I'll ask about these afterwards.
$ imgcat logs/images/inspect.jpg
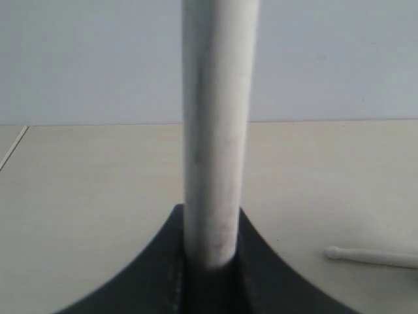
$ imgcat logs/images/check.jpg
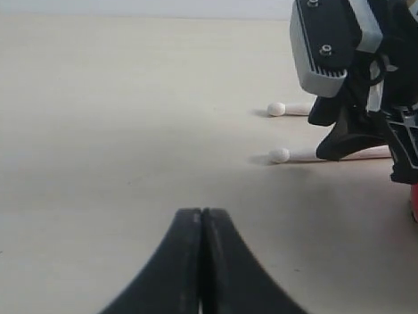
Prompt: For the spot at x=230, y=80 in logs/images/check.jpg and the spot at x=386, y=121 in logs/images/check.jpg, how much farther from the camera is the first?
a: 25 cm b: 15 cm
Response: a: 25 cm

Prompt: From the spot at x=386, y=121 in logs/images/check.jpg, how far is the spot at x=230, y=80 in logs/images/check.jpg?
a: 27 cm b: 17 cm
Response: a: 27 cm

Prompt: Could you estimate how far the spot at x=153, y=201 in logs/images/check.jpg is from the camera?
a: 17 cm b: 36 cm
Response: b: 36 cm

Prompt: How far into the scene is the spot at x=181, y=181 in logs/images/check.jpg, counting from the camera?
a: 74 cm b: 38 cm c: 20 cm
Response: b: 38 cm

